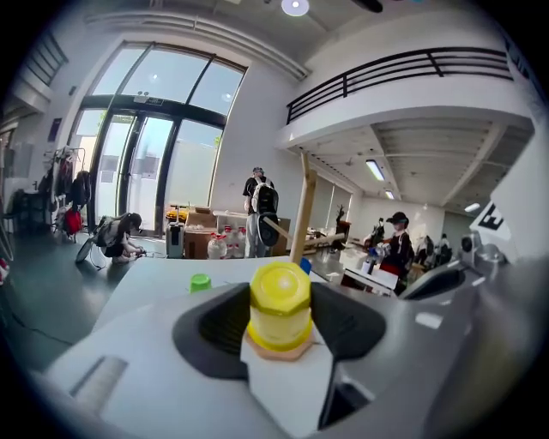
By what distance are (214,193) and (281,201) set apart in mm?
1610

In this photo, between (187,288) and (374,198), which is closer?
(187,288)

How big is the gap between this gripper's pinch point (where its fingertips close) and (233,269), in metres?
0.426

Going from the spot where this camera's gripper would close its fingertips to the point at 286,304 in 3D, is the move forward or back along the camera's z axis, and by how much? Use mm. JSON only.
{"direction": "back", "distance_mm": 32}

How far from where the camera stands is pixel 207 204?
251.1 centimetres

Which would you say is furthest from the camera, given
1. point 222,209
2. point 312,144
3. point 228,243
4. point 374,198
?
point 374,198

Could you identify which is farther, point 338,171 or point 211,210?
point 338,171

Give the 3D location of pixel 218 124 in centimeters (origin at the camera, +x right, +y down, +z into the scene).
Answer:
(-128.3, -200.8, 224.2)

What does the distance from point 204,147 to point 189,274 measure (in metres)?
2.811

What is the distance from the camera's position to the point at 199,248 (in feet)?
5.413

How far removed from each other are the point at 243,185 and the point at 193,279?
2.572m

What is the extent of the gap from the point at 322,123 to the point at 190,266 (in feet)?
7.954

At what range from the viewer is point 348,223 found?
4.647 meters

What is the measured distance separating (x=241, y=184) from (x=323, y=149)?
2.182 metres

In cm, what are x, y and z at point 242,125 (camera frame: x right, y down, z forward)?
(-76.6, -197.4, 232.6)

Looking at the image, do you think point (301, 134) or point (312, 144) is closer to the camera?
point (301, 134)

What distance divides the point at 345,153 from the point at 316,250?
3.031 m

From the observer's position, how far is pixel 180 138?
1945 mm

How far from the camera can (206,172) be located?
237.8 cm

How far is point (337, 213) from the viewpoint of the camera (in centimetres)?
493.0

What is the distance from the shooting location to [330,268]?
3.023m

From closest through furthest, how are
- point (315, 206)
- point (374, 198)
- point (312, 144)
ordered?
point (312, 144) → point (315, 206) → point (374, 198)

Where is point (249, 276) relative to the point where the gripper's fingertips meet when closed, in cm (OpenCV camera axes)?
(-11.7, 15.9, 33.7)

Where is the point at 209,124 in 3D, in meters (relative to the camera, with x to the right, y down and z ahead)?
(-1.450, -1.987, 2.172)

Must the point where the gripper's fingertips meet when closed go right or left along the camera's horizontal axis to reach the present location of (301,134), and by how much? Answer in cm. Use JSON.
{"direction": "right", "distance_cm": 41.7}

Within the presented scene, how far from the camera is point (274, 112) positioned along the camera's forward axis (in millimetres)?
2627

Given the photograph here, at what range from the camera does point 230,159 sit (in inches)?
93.01
